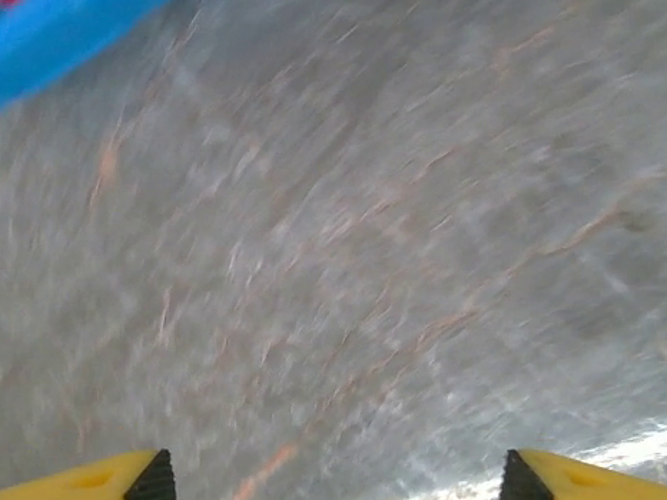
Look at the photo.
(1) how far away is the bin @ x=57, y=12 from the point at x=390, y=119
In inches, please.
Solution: approx 5.2 inches
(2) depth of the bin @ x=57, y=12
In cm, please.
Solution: 21.3 centimetres from the camera.
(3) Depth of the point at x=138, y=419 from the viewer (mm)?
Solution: Approximately 299 millimetres.
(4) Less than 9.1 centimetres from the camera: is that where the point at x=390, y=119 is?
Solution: No
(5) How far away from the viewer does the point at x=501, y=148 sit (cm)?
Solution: Depth: 21.2 centimetres.
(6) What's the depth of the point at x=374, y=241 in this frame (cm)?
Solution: The depth is 23.5 centimetres.
